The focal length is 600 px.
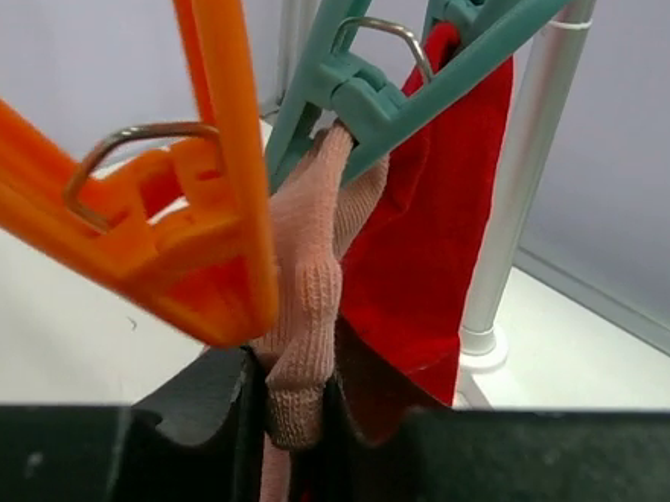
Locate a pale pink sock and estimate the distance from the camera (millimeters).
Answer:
(309, 305), 98 millimeters

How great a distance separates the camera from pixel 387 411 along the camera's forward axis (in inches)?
3.12

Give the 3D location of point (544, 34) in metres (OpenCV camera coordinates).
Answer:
(0.099, -0.103, 0.285)

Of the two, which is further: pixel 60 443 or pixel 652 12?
pixel 652 12

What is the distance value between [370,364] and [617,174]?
0.53m

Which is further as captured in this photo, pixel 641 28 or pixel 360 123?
pixel 641 28

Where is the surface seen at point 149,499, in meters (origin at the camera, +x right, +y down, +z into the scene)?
(-0.011, 0.015, 0.036)

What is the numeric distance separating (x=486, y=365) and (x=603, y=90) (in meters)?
0.28

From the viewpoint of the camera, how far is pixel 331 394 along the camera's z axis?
87mm

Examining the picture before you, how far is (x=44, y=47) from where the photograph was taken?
1.675 ft

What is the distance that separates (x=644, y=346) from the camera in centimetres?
48.5

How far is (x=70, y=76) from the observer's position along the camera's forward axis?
0.54 m

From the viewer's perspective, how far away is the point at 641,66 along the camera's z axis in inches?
19.92

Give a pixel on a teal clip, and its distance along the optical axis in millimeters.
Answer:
(352, 99), 97 millimeters

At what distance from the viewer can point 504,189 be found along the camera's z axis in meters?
0.34

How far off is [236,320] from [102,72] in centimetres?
56.0

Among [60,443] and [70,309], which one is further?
[70,309]

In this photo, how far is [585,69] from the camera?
1.758 feet

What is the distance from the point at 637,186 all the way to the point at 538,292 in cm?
13.9
